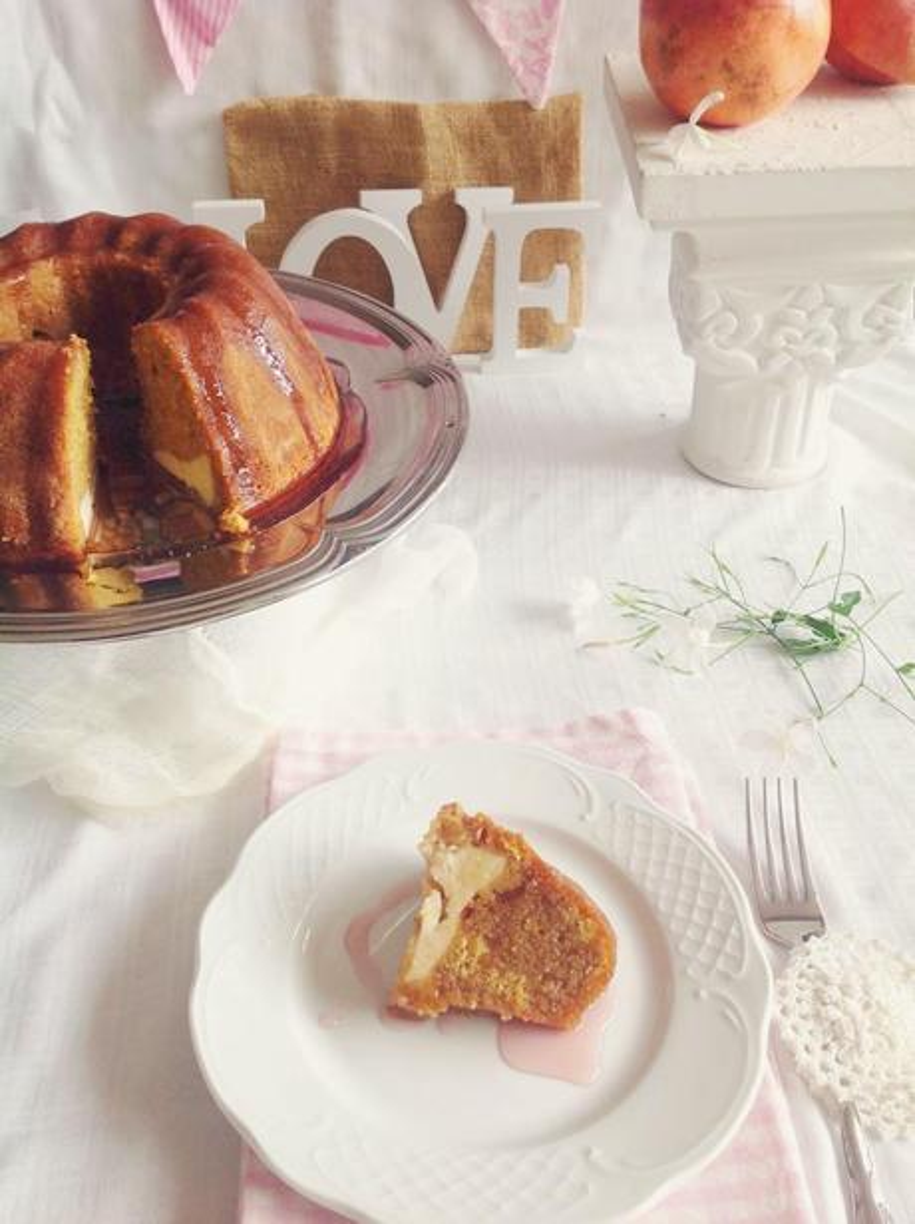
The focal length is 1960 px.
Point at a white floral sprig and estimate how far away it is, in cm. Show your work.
Location: (693, 134)
Endpoints: (665, 158), (723, 100)
Span in pixels = sqrt((723 - 665)^2 + (158 - 100)^2) = 82 px
Real span: about 4.2 cm
Depth = focal length * real span / span in pixels = 1960 * 4.2 / 82 = 100.4 cm
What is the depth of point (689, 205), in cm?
99.6
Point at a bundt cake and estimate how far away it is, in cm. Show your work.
Location: (500, 930)
Endpoints: (420, 850), (585, 1008)
Span in pixels = sqrt((585 - 420)^2 + (1008 - 850)^2) = 228 px
Real span: about 9.2 cm
Depth = focal length * real span / span in pixels = 1960 * 9.2 / 228 = 79.1 cm
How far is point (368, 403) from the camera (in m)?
1.01
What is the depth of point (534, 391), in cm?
123.0
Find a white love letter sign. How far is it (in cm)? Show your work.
Location: (408, 267)
Endpoints: (193, 207), (567, 283)
Span in pixels = sqrt((567 - 193)^2 + (283 - 207)^2) = 382 px
Real span: about 23.3 cm
Depth = focal length * real span / span in pixels = 1960 * 23.3 / 382 = 119.5 cm
